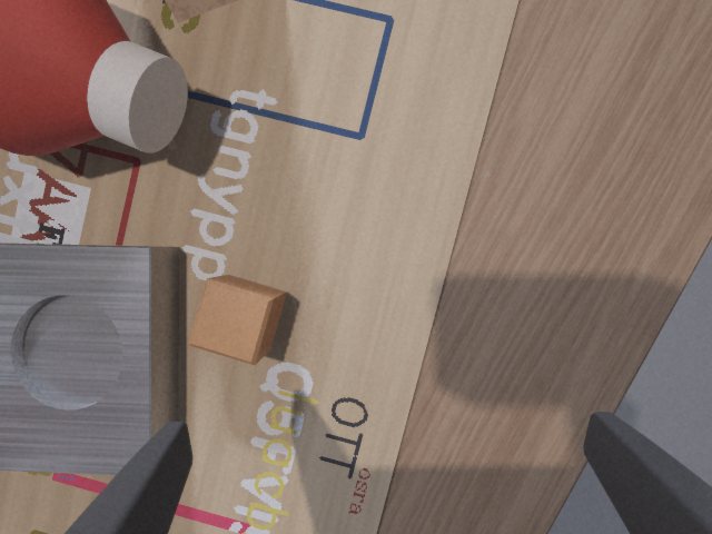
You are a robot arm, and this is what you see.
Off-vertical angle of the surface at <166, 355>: 0°
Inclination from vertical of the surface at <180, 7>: 33°
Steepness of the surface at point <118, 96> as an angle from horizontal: 13°
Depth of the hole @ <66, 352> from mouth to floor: 0.5 cm
